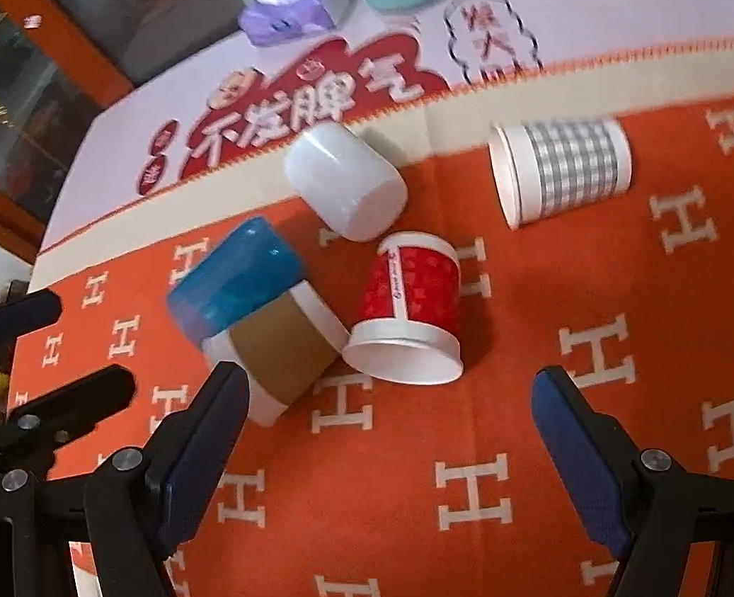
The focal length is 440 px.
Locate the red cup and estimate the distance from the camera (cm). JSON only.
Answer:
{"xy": [413, 299], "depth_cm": 24.3}

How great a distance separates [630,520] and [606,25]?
0.467 m

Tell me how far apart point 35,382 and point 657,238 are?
72.2cm

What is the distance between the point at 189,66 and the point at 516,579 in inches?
31.29

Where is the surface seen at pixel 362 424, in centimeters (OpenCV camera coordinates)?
(-0.3, 8.7, 29.2)

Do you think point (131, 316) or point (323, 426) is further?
point (131, 316)

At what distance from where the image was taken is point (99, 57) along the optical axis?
60.3cm

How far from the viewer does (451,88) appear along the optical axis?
375 millimetres

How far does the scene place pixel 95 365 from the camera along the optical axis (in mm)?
425

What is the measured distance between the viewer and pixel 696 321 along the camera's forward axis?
225 millimetres

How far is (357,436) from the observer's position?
29.0 centimetres

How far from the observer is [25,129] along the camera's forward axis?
0.793 metres

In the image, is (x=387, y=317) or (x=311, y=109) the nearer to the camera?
(x=387, y=317)

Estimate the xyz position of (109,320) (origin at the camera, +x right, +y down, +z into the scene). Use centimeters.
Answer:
(-29.8, 3.1, 44.1)

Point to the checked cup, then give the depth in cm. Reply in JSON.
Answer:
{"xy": [565, 171], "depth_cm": 24.1}

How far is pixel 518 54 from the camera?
36.1 cm

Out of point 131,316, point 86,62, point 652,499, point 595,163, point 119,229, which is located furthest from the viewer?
point 86,62

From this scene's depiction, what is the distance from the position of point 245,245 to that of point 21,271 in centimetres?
145.8

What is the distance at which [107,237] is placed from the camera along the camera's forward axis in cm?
50.6
